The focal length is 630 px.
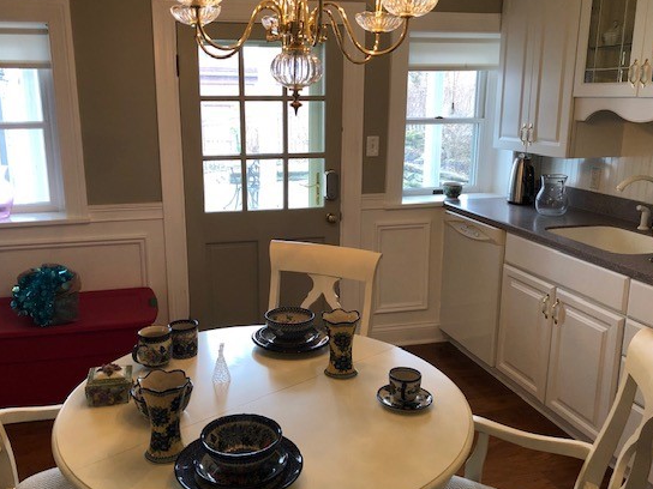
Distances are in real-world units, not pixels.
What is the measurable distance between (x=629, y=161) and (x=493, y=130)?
81 centimetres

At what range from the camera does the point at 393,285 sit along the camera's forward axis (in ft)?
12.4

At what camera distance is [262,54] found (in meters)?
3.27

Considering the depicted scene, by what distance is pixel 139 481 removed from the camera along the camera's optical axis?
1.27 metres

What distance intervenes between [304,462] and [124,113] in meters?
2.30

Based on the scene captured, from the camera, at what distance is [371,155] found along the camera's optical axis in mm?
3543

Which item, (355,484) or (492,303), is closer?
(355,484)

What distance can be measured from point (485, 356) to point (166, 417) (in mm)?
2364

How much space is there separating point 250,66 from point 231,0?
33 centimetres

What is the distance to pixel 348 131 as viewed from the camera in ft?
11.4

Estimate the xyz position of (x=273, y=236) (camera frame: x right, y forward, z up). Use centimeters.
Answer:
(-29, 345, 4)

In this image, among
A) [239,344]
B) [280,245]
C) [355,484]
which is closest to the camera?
[355,484]

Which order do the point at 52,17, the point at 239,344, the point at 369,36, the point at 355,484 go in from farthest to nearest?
1. the point at 369,36
2. the point at 52,17
3. the point at 239,344
4. the point at 355,484

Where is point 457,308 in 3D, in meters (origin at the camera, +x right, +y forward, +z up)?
(0.75, 3.63, -0.37)

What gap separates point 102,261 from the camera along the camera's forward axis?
3.27 metres

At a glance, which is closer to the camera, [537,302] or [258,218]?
[537,302]

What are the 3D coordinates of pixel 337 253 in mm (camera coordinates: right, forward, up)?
(42, 2381, -34)

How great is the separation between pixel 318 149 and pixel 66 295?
1499 millimetres

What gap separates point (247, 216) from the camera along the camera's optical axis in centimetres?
339

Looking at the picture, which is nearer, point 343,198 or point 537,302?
point 537,302

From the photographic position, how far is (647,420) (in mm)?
1215

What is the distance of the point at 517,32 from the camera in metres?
3.38

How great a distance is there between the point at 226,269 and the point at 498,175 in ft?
5.91
